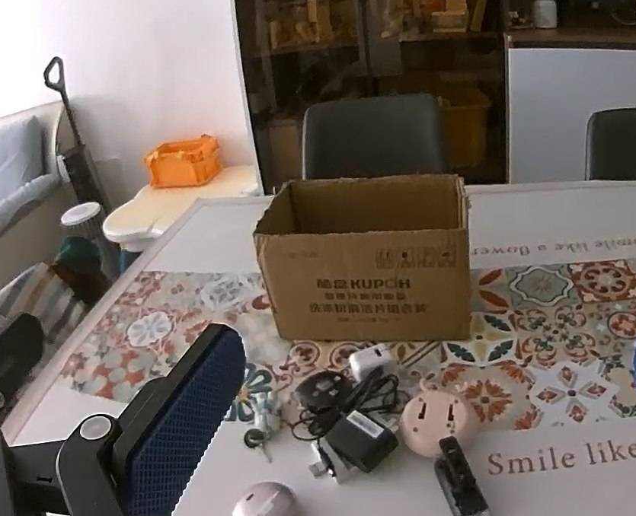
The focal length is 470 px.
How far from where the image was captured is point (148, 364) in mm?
592

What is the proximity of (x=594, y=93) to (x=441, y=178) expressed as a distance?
87.7 centimetres

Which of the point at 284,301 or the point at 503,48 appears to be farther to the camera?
the point at 503,48

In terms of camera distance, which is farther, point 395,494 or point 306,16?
point 306,16

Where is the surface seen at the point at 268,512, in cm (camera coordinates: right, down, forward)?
(-5.4, 21.4, 35.6)

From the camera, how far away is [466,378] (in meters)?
0.48

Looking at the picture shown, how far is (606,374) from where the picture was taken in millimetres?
424

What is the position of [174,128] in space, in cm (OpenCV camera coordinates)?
(-66.8, -55.2, 200.4)

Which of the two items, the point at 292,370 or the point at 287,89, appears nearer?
the point at 292,370

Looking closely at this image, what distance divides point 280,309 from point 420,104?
82.1cm

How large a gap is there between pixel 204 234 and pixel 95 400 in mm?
428

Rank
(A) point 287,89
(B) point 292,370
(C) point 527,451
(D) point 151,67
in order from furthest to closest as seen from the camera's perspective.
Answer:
(D) point 151,67, (A) point 287,89, (B) point 292,370, (C) point 527,451

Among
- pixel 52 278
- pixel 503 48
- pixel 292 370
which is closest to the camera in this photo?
pixel 292 370

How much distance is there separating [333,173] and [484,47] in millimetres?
620

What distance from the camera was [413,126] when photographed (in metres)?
1.18

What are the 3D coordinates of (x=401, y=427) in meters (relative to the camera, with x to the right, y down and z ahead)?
(0.069, 0.158, 0.411)

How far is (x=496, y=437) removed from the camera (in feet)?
1.32

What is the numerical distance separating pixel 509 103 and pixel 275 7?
804 millimetres

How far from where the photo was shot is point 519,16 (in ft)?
4.25

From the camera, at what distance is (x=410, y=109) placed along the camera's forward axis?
1.17 meters

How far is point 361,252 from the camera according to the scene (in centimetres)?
48.5

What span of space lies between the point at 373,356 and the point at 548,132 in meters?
1.03

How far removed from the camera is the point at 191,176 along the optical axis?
1839 millimetres
